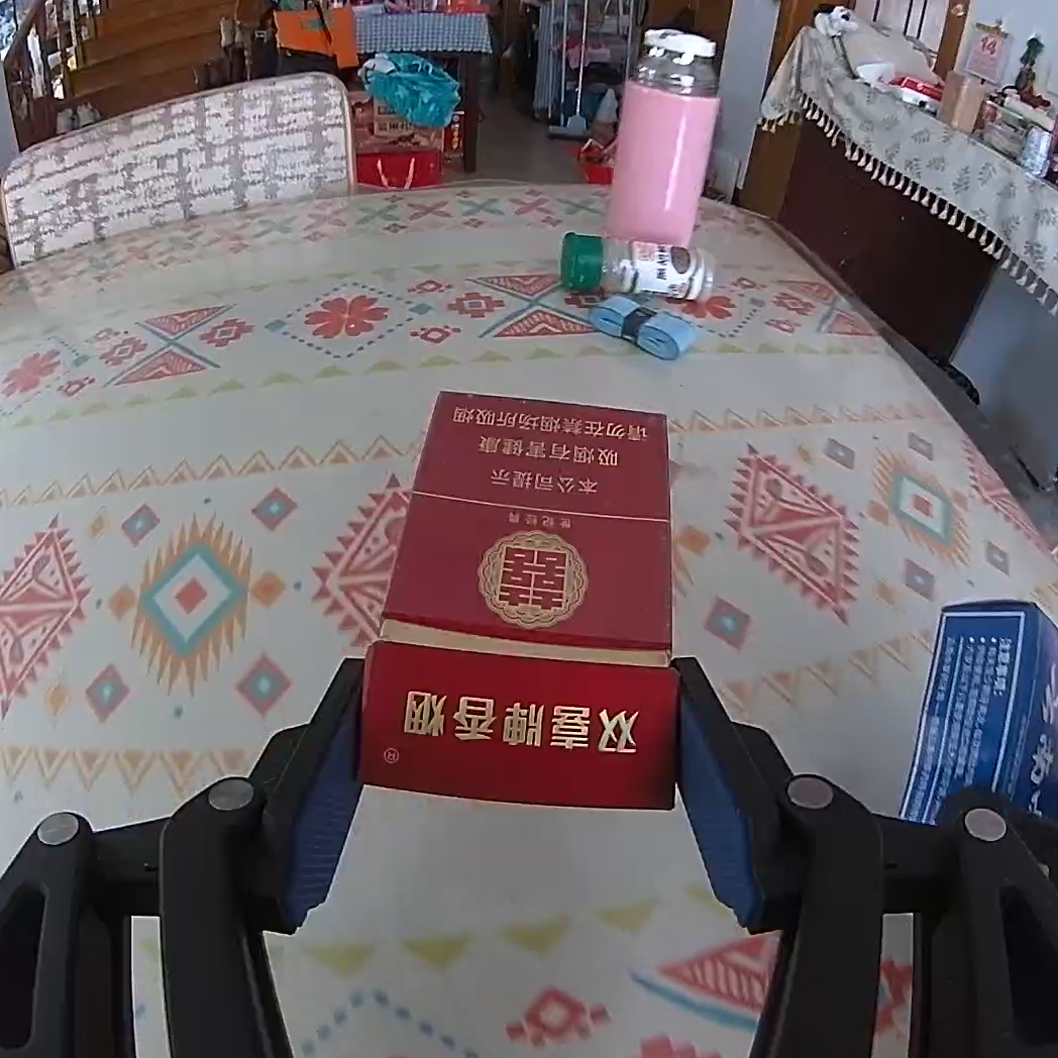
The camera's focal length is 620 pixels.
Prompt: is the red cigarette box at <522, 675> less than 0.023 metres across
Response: no

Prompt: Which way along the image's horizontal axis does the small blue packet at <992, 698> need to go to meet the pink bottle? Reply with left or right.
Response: left

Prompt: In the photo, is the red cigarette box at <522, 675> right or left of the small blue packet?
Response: left

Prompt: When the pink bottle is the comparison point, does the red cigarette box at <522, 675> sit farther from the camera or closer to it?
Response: closer

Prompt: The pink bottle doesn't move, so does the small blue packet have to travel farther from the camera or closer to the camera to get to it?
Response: farther

